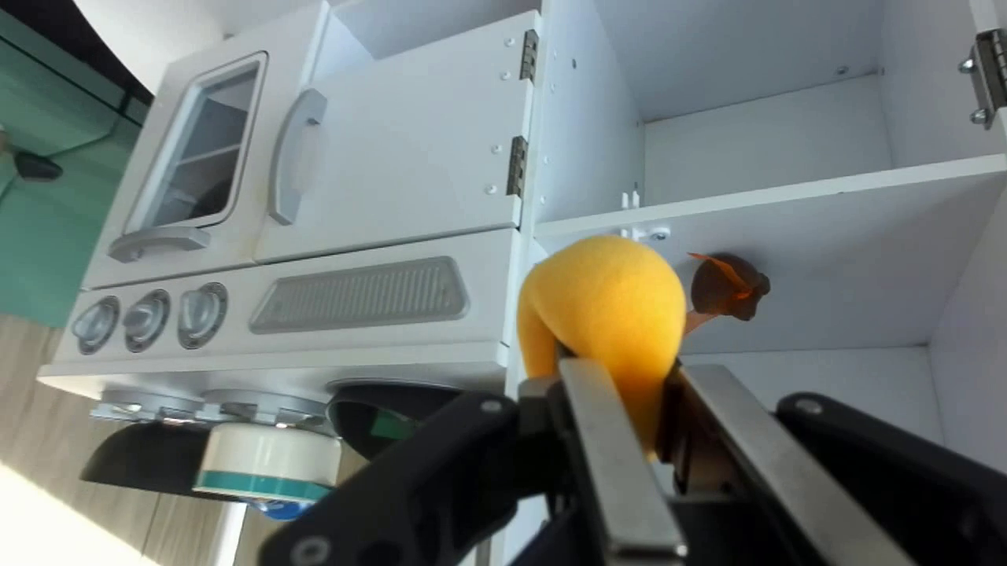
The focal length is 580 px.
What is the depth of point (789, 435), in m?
0.103
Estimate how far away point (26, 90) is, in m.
1.458
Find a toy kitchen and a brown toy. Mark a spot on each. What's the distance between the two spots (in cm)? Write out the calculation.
Toy kitchen: pixel (365, 171), depth ≈ 45.1 cm
Brown toy: pixel (728, 281), depth ≈ 36.3 cm
Offset in the image plane ≈ 26.5 cm
Depth offset = 45.1 − 36.3 = 8.8 cm
Distance = √(offset in the image plane² + depth offset²) = √(26.5² + 8.8²) = 27.9 cm
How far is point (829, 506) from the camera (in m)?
0.082
